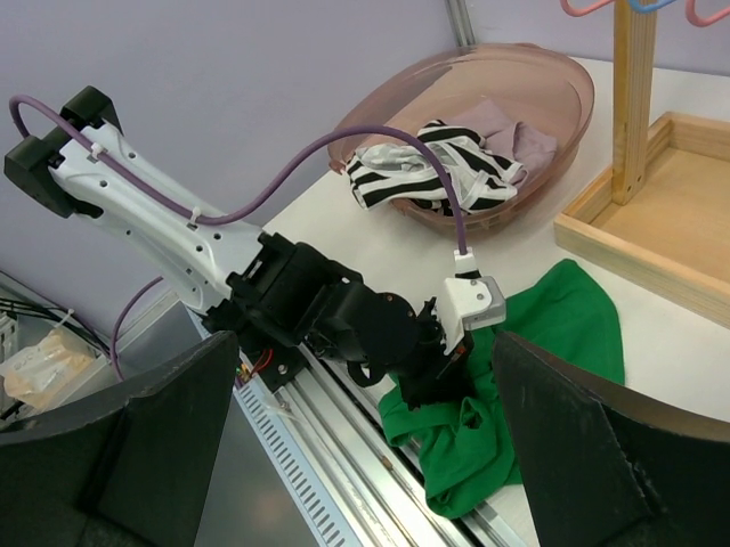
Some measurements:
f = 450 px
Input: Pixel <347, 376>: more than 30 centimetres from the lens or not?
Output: Yep
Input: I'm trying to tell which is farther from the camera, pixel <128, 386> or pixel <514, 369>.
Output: pixel <514, 369>
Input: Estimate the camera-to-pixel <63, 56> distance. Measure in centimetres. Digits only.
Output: 64.2
